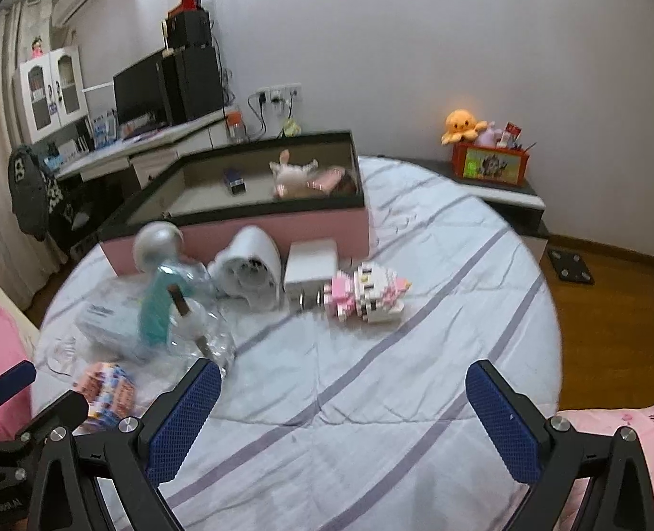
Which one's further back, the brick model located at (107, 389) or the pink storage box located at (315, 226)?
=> the pink storage box
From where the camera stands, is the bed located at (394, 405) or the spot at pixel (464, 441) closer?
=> the spot at pixel (464, 441)
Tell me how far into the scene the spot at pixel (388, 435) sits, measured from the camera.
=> around 13.1 centimetres
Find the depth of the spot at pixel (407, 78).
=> around 110.3 centimetres
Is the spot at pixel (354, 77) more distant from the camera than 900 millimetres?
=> yes
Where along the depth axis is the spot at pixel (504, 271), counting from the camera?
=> around 21.8 centimetres
